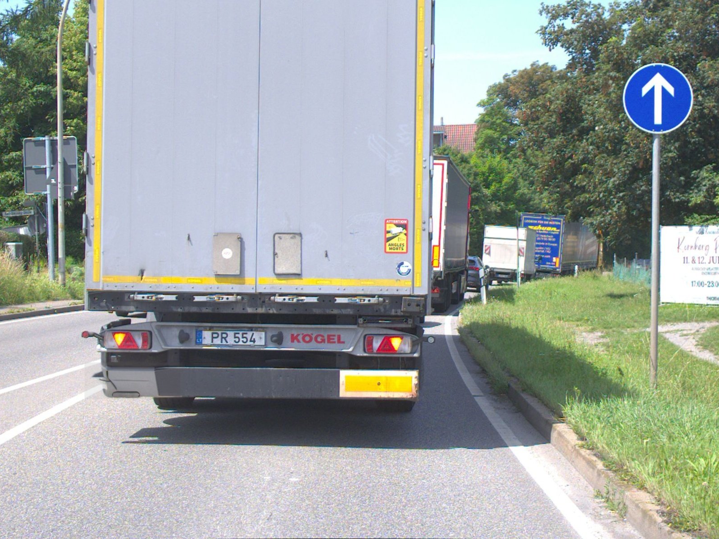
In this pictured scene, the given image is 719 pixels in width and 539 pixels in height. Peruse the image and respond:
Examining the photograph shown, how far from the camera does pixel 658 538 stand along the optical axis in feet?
26.1

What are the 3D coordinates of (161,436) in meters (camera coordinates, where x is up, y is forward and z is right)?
(-1.28, 11.87, -1.53)

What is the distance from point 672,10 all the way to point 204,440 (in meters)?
31.1

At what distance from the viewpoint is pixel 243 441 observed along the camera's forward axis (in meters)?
11.7

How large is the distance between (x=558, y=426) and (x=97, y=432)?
366 cm

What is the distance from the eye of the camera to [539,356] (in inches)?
713

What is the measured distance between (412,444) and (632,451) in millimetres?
2432

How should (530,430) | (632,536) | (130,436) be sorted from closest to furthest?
(632,536), (130,436), (530,430)

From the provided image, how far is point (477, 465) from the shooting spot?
10.7 m

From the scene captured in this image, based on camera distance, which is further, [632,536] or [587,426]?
[587,426]

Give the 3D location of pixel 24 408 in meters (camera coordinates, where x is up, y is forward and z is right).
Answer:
(-1.25, 13.80, -3.01)

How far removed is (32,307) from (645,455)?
22.3 metres

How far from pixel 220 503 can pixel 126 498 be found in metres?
0.59

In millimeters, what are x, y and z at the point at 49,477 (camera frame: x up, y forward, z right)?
(-1331, 9869, -1990)

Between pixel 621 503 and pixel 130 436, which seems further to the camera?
pixel 130 436

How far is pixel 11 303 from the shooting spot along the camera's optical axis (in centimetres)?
3254

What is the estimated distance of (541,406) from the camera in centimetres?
1349

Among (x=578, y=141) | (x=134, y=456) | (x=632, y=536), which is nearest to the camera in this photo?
(x=632, y=536)

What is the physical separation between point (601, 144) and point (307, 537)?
32179 millimetres

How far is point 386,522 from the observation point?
337 inches

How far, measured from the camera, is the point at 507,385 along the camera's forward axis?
52.8 feet

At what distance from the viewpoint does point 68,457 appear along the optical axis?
35.3ft

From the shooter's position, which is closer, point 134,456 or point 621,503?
point 621,503
